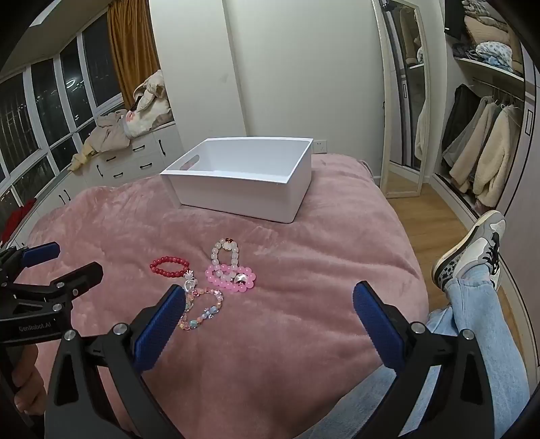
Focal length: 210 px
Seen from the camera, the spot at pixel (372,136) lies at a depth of 1156 millimeters.
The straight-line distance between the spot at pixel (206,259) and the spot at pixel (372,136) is 1298 millimeters.
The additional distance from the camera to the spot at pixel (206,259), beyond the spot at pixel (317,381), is 168 millimeters.
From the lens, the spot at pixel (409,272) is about 265 millimeters away.
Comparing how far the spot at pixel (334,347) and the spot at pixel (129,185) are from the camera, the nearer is the spot at pixel (334,347).
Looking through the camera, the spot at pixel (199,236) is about 366 millimeters away.
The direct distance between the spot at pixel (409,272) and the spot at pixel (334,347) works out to 171 millimeters.
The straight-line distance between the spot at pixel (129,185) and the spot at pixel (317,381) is 813 millimeters.
